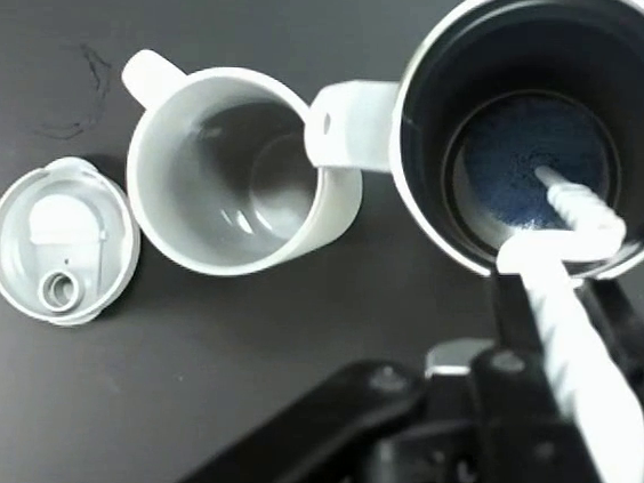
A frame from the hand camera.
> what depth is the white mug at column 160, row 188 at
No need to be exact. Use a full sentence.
Seen from the camera, the white mug at column 160, row 188 lies at a depth of 372 mm.
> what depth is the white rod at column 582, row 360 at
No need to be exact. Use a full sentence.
Seen from the camera, the white rod at column 582, row 360 lies at a depth of 132 mm.
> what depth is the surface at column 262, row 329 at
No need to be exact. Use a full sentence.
Seen from the camera, the surface at column 262, row 329 lies at a depth of 481 mm.
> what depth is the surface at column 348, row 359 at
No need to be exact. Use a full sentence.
Seen from the camera, the surface at column 348, row 359 lies at a depth of 471 mm.
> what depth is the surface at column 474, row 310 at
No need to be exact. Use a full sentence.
Seen from the camera, the surface at column 474, row 310 lies at a depth of 453 mm.
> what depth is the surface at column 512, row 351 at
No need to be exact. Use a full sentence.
Seen from the camera, the surface at column 512, row 351 lies at a depth of 130 mm.
